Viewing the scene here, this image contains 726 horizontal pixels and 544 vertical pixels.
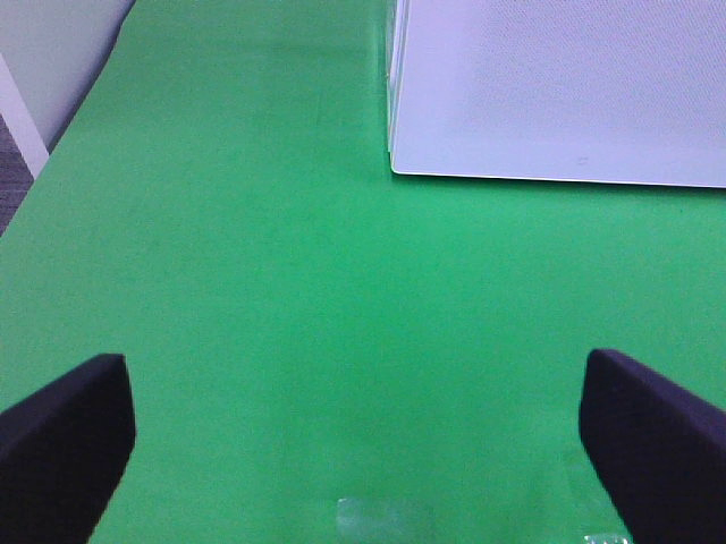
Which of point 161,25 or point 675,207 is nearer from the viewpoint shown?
point 675,207

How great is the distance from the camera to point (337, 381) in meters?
0.399

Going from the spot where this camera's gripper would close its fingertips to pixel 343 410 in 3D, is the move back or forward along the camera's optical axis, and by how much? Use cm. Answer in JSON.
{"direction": "forward", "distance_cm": 26.4}

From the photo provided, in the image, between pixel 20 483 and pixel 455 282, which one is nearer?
pixel 20 483

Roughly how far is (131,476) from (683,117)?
1.632ft

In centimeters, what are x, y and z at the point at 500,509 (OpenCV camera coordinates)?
(8.5, 16.0, 34.4)

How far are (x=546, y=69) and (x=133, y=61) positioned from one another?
1.572 feet

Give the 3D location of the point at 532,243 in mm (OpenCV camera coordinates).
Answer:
(148, -3, 483)

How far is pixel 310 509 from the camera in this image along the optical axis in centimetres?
34.4

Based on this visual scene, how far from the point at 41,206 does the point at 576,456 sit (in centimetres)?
48.6

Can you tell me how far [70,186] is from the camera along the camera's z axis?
53.0 centimetres

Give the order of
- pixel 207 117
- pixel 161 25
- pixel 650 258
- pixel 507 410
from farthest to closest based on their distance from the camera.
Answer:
pixel 161 25 > pixel 207 117 > pixel 650 258 > pixel 507 410

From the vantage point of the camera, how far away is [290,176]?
0.539 m

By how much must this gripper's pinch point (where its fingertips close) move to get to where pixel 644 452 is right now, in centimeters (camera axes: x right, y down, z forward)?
(5.0, 0.4, -2.1)

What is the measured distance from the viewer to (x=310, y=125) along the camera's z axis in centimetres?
59.0

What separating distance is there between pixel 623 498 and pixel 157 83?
64.6 cm

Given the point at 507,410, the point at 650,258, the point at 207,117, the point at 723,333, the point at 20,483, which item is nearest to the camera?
the point at 20,483

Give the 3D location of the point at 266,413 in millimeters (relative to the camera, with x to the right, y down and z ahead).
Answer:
(-65, 114, 384)

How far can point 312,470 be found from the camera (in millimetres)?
359

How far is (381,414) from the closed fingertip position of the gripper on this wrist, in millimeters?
275

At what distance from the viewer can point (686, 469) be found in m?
0.088

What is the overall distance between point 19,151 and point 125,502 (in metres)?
0.398

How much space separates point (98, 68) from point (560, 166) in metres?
0.548

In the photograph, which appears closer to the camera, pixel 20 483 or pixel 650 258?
pixel 20 483

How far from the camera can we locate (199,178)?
0.538 metres

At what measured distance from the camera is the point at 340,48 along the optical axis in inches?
27.03

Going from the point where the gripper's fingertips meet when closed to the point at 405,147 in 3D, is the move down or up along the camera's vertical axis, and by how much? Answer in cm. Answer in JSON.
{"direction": "up", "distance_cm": 12.0}
